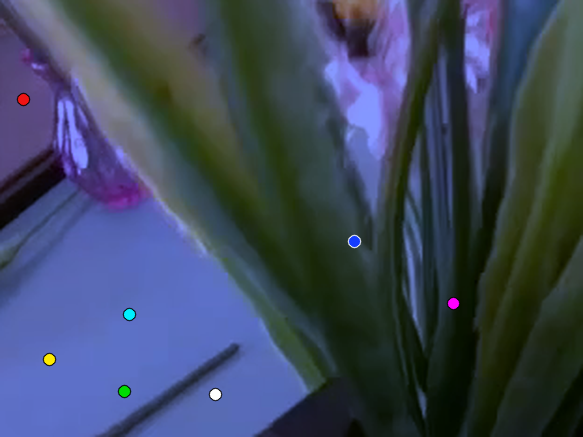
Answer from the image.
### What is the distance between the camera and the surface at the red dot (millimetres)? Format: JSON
{"answer_mm": 2327}

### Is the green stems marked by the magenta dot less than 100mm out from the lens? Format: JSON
{"answer": true}

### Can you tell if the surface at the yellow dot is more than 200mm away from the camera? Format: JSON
{"answer": true}

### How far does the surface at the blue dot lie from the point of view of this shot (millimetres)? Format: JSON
{"answer_mm": 73}

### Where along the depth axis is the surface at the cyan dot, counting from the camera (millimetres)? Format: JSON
{"answer_mm": 380}

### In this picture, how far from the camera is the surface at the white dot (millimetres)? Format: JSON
{"answer_mm": 327}

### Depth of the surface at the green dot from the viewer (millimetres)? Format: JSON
{"answer_mm": 341}

